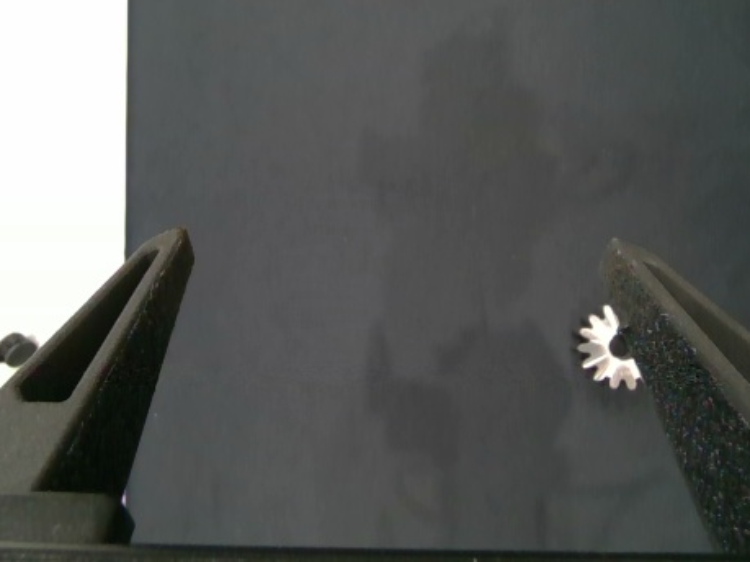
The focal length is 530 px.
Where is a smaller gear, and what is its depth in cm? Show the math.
Location: (616, 368)
Edges: (590, 318), (618, 385)
Apparent span = √((618 - 590)² + (385 - 318)²) = 73 px
Real span ≈ 4.4 cm
Depth = focal length × real span / apparent span = 530 × 4.4 / 73 = 31.9 cm
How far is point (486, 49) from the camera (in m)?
0.382
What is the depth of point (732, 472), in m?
0.081
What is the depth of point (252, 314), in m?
0.407
